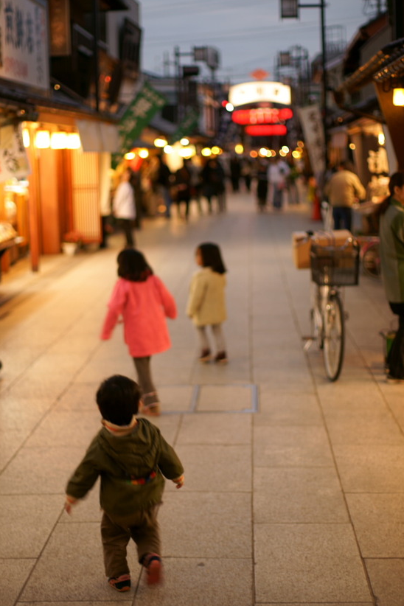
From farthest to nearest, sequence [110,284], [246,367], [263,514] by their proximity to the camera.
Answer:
[110,284]
[246,367]
[263,514]

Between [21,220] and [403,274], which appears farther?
[21,220]

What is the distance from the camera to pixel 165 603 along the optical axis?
4.54 m

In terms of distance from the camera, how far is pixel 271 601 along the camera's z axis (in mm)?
4525

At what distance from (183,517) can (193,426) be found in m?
2.03

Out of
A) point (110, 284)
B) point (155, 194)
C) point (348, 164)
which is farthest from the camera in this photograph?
point (155, 194)

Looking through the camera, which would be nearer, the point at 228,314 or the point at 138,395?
the point at 138,395

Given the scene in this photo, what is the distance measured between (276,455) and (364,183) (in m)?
18.2

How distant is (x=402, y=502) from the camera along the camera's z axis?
580 centimetres

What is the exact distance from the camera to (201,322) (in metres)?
9.69

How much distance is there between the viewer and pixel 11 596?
4.63 metres

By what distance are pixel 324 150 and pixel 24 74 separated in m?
12.2

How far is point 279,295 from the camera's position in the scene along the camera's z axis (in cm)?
1435

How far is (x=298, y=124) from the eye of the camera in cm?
5441

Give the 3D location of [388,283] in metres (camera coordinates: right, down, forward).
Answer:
(1.86, -0.20, 8.50)

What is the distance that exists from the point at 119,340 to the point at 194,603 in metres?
6.91

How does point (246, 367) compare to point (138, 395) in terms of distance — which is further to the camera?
point (246, 367)

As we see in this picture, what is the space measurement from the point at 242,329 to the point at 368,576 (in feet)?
23.5

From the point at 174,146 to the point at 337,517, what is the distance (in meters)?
31.9

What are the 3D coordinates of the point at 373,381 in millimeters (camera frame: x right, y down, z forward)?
(1798, 823, 8934)

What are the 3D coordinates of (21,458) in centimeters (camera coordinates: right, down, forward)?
(-146, 125, 687)

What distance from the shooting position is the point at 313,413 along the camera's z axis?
7.95 metres

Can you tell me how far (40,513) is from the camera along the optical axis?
18.9 ft
